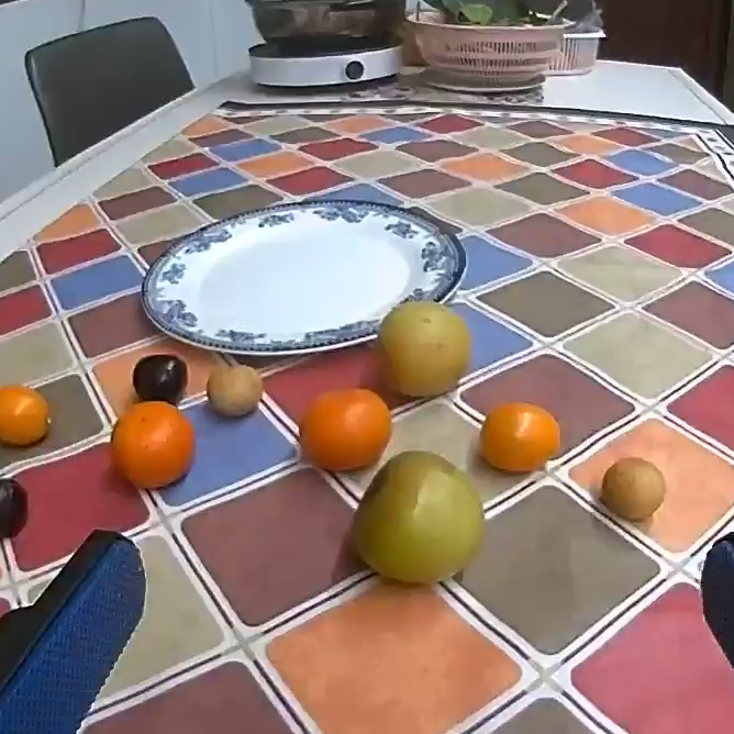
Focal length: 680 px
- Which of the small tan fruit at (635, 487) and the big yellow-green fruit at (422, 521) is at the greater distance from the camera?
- The small tan fruit
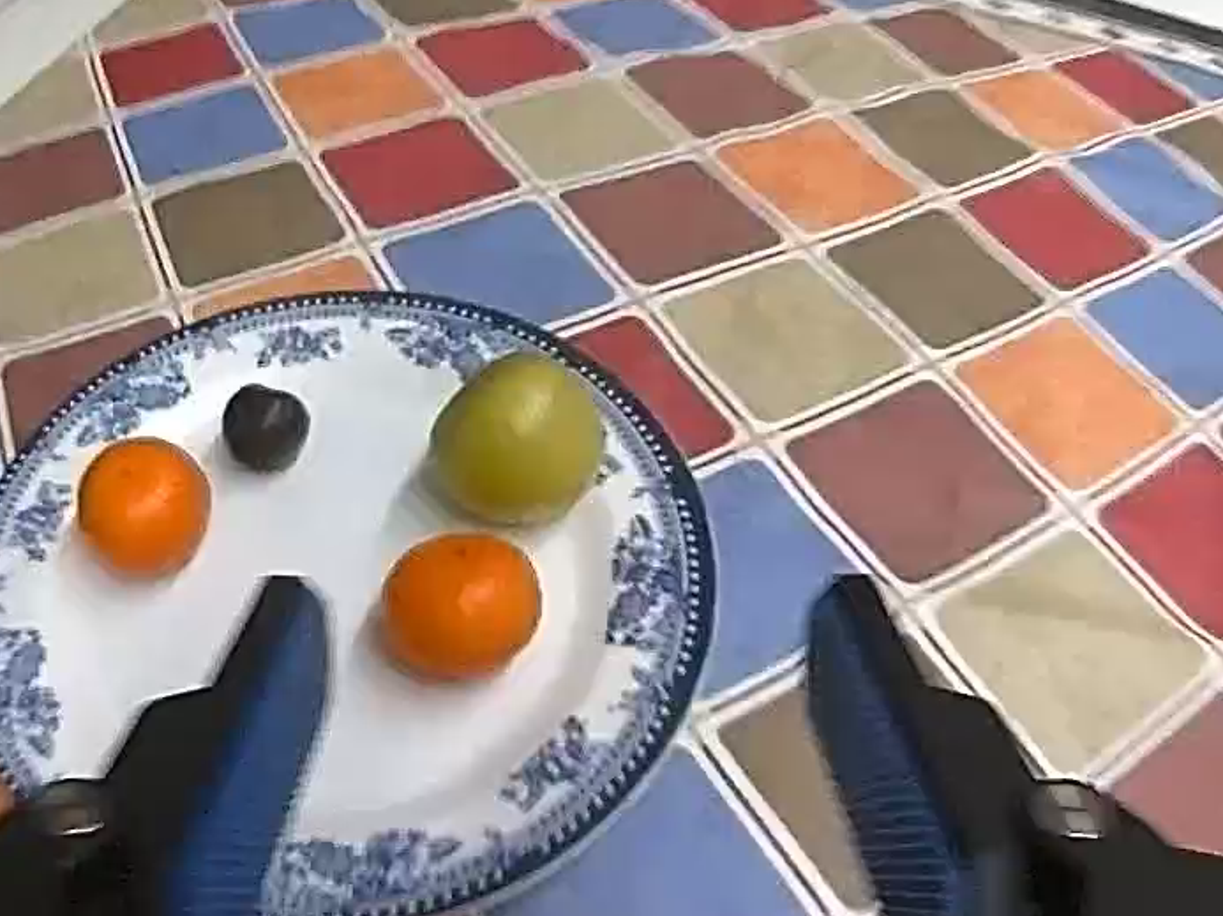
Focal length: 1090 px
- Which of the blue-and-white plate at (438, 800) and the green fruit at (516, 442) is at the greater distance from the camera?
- The green fruit
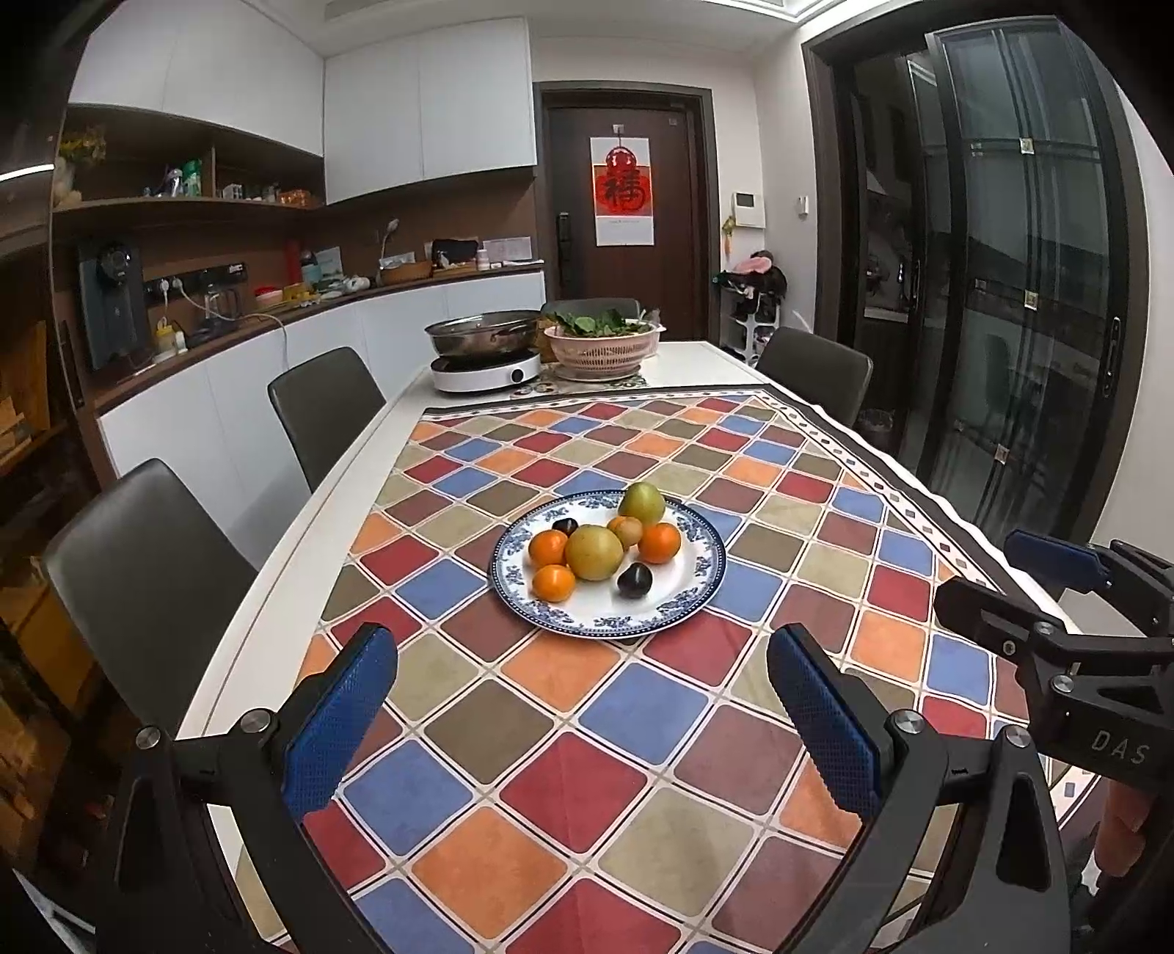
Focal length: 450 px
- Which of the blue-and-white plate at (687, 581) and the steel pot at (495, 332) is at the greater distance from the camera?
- The steel pot
